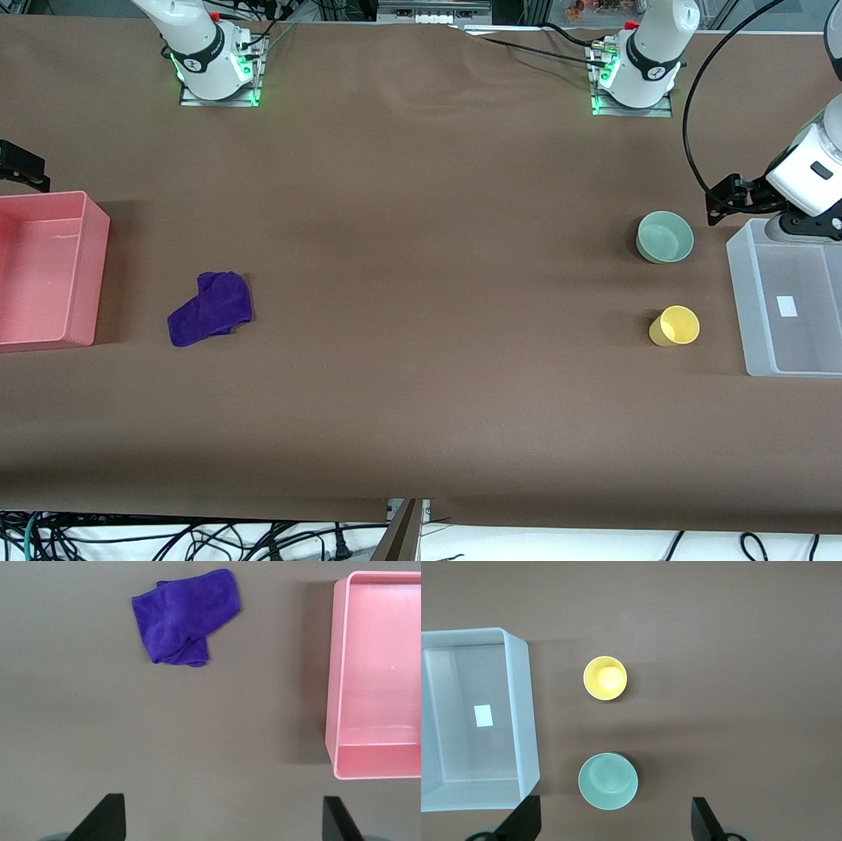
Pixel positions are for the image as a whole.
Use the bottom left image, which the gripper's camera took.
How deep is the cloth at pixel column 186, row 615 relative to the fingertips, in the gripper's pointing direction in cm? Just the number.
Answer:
40.0
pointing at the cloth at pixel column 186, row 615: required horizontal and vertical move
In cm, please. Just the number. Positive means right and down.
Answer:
(-8.9, -11.9)
